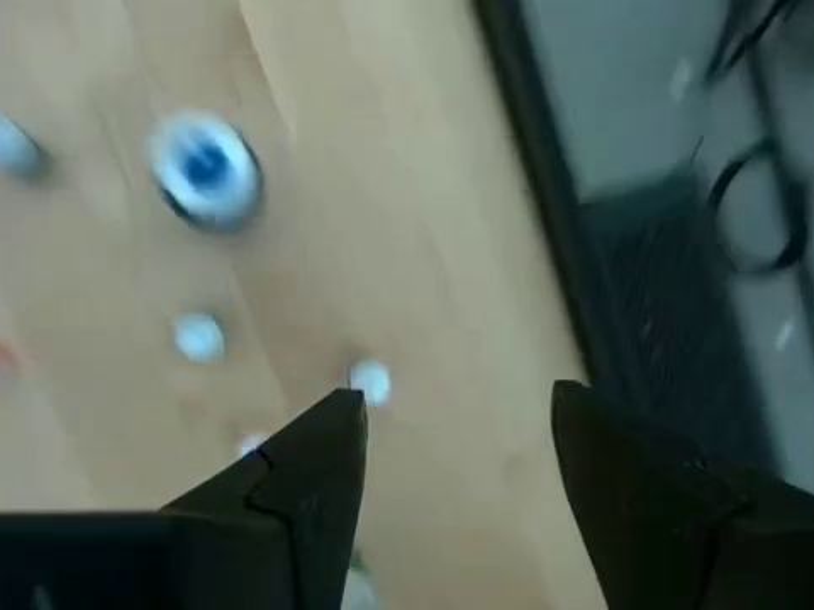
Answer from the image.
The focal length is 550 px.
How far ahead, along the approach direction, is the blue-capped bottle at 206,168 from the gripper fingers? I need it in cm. 10.0 centimeters.
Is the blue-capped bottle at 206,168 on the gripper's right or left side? Left.
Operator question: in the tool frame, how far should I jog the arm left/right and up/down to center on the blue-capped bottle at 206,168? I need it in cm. 8.0 centimeters left / 3.3 centimeters up.
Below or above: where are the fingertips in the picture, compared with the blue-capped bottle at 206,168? Below.
